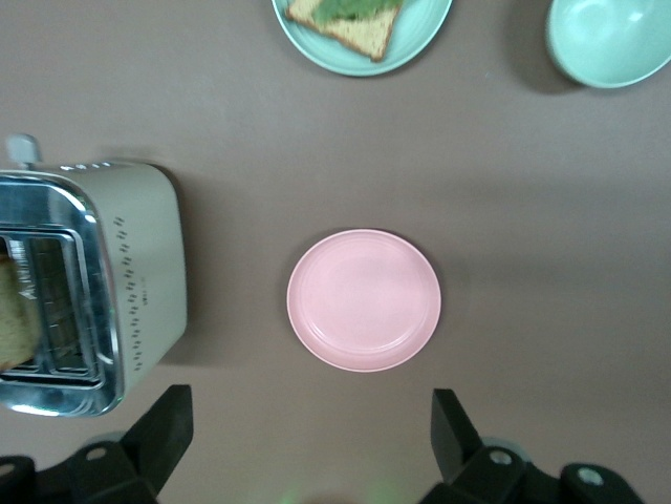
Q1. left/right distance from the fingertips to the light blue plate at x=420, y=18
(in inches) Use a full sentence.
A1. With respect to the gripper tips, the lateral displacement of the light blue plate at x=420, y=18 is 3.9 inches right.

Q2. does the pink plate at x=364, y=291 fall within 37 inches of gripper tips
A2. yes

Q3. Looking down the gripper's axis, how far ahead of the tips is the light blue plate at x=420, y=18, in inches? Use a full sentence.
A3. The approach-axis offset between the TCP and the light blue plate at x=420, y=18 is 12.0 inches.

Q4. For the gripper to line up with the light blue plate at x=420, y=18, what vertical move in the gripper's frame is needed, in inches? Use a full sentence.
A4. On the wrist cam picture, the light blue plate at x=420, y=18 is away from where the fingers aim, vertically, by 11.7 inches up.

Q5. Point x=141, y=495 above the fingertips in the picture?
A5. No.

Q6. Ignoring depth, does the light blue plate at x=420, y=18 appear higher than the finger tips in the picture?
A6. Yes.

